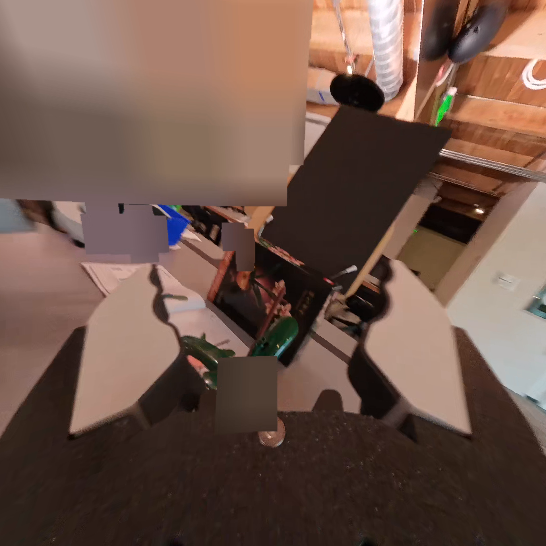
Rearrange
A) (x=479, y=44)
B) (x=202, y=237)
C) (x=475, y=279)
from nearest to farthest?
(x=202, y=237)
(x=479, y=44)
(x=475, y=279)

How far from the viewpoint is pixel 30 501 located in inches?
1.69

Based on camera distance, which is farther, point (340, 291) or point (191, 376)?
point (340, 291)

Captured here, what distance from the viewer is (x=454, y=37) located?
82.91 inches

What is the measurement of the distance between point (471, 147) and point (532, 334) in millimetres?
3298

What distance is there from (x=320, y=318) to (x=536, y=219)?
16.167ft

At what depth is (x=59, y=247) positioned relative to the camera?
0.485 metres

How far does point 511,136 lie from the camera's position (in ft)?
11.776

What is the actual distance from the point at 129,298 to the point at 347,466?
0.090 metres

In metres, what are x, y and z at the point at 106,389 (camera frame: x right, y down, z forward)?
(-0.044, 0.031, 0.060)

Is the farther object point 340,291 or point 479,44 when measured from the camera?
point 479,44

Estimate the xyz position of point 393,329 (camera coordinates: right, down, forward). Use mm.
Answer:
(41, 19, 79)

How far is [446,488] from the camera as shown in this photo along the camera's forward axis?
4.2 cm

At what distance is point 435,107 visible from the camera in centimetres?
296.7

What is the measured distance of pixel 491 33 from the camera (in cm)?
190.5

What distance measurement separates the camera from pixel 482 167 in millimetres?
4725

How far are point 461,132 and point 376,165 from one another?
5.112 metres
